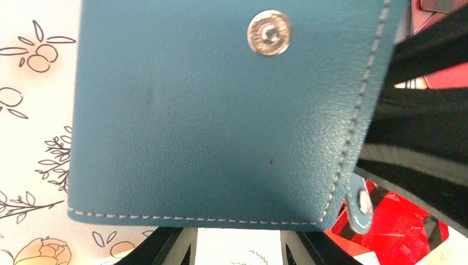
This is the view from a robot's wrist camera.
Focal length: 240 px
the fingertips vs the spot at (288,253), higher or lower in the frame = Higher
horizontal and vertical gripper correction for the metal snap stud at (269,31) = Right by 0.5 centimeters, then up by 6.9 centimeters
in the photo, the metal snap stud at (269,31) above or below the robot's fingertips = Above
